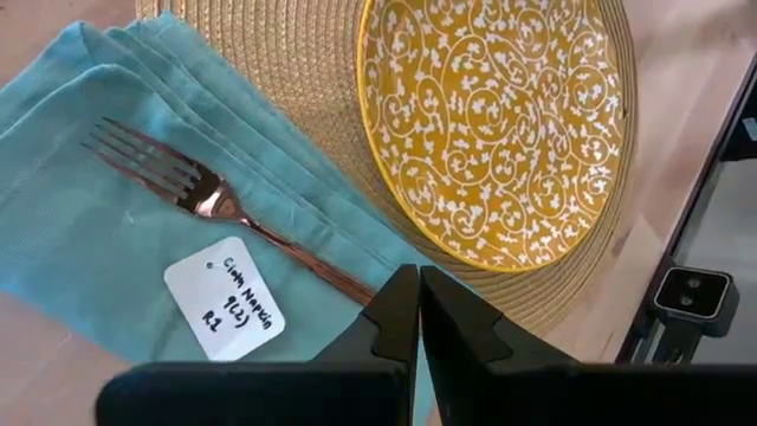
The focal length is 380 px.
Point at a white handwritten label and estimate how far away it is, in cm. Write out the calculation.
Pixel: (214, 279)
Edges: (198, 252), (251, 350)
Size in pixels = sqrt((251 - 198)^2 + (350 - 252)^2) = 111 px
Physical size: about 5.1 cm
Depth = focal length * physical size / size in pixels = 380 * 5.1 / 111 = 17.5 cm
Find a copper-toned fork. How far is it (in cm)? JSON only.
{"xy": [156, 166], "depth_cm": 16.2}
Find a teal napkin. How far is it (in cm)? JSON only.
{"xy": [92, 236], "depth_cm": 15.1}
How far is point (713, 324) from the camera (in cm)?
28.8
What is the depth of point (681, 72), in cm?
37.0
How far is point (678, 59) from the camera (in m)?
0.37
